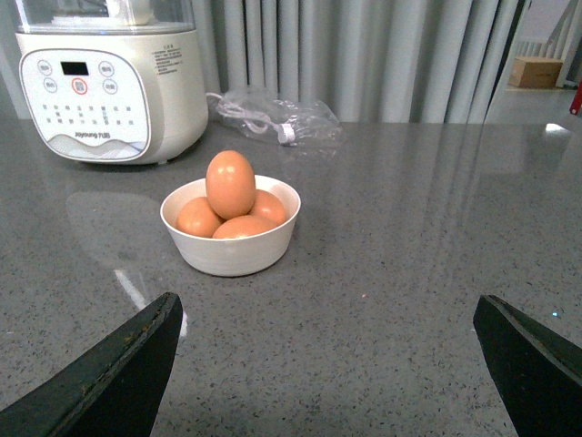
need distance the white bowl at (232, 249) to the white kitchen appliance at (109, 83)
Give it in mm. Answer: 282 mm
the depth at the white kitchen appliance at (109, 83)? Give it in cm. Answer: 41.2 cm
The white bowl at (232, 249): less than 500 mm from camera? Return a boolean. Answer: True
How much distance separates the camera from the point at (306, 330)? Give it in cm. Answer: 25.2 cm
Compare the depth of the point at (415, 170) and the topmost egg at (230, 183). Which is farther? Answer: The point at (415, 170)
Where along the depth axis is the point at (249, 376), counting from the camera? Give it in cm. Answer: 22.0 cm
